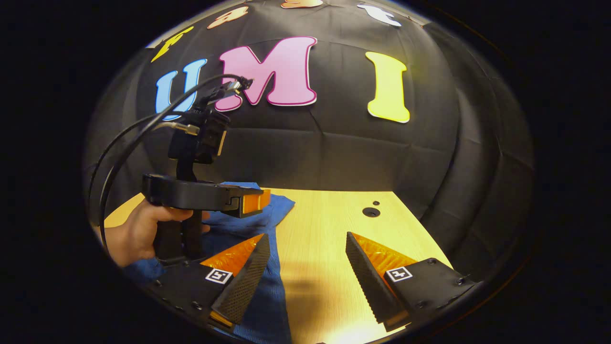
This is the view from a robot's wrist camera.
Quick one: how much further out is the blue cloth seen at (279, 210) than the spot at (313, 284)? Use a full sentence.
Subtracting the depth of the spot at (313, 284) from that of the blue cloth seen at (279, 210) gives 20.3 centimeters.
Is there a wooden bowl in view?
No
